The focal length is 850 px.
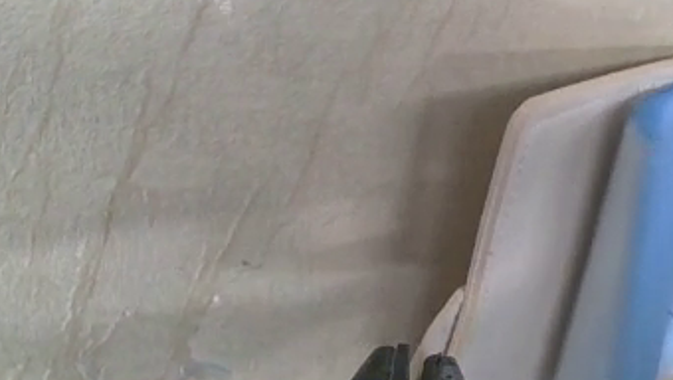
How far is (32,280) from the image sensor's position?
0.166 meters

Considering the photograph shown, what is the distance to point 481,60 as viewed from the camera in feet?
0.563

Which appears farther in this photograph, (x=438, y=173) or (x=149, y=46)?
(x=438, y=173)

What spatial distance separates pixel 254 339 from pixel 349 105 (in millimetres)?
58

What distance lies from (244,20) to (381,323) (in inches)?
3.21

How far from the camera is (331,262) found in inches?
7.32

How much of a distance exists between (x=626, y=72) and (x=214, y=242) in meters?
0.096

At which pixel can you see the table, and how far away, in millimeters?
[8, 42], 143 millimeters

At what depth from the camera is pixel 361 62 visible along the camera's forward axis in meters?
0.163

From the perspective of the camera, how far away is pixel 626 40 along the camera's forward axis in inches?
7.11

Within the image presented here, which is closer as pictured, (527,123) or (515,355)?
(527,123)

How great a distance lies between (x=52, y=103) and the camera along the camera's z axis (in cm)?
15.0

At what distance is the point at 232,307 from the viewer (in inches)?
7.24

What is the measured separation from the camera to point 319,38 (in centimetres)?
15.8

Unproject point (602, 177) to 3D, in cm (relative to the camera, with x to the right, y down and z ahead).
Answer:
(6.4, -0.3, 19.8)

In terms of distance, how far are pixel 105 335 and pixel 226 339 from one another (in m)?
0.025

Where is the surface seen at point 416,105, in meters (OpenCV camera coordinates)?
(0.017, -0.017, 0.172)

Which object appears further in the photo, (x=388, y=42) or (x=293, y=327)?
(x=293, y=327)
